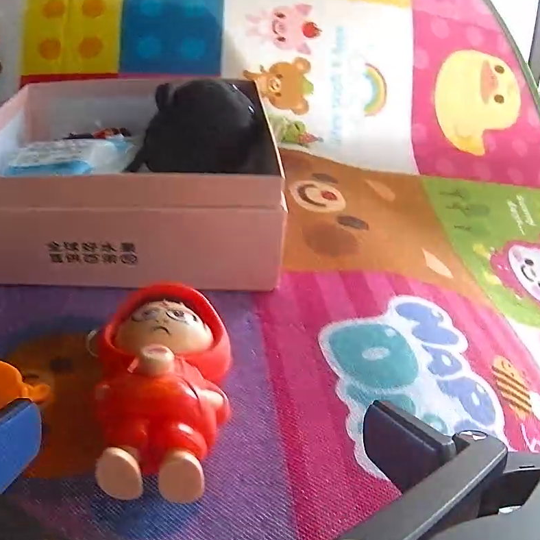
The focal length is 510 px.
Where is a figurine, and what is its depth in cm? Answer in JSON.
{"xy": [164, 350], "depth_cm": 17.3}
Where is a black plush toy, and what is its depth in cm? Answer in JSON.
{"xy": [202, 127], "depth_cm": 31.6}
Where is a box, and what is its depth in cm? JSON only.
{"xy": [126, 229], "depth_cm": 26.0}
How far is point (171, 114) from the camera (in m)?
0.323
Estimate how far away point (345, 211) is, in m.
0.361
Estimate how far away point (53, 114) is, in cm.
41.3
